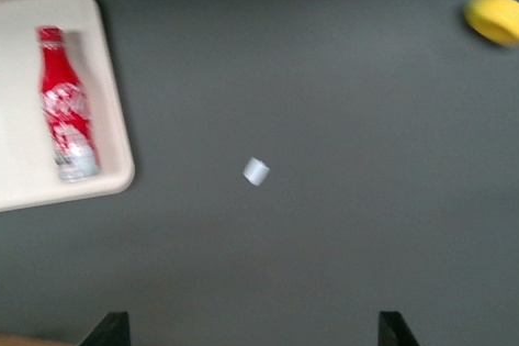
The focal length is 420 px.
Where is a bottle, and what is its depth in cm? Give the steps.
Pixel: (65, 102)
Opposite edges: (49, 26), (79, 179)
Size in the image = √((79 - 49)² + (179 - 26)²) = 156 px
Actual size ≈ 19.3 cm
Depth = focal length · actual size / size in the image = 420 · 19.3 / 156 = 52.0 cm
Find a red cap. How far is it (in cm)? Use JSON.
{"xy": [47, 33], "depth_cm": 50.9}
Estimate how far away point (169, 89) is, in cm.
56.3
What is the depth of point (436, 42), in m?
0.569
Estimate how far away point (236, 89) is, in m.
0.567
